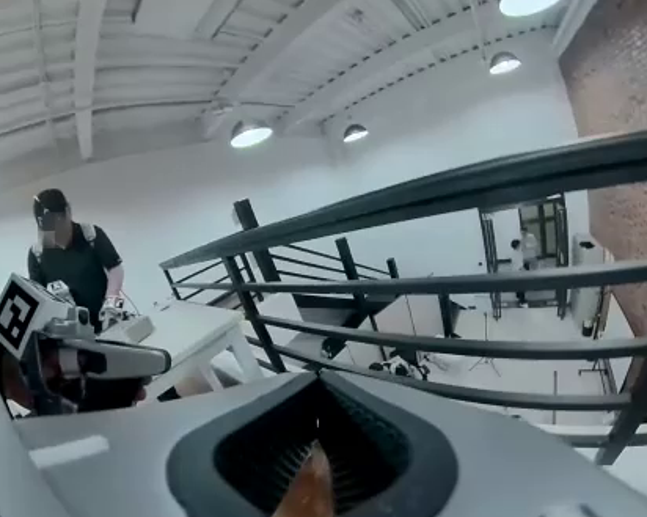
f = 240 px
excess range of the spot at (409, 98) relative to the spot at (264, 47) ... 1.96 m
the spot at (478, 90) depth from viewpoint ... 3.18 m
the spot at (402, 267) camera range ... 5.32 m
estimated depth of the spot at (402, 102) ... 4.04 m
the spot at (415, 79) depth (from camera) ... 3.71 m
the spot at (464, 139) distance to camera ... 3.70 m
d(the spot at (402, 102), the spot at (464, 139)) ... 1.38 m
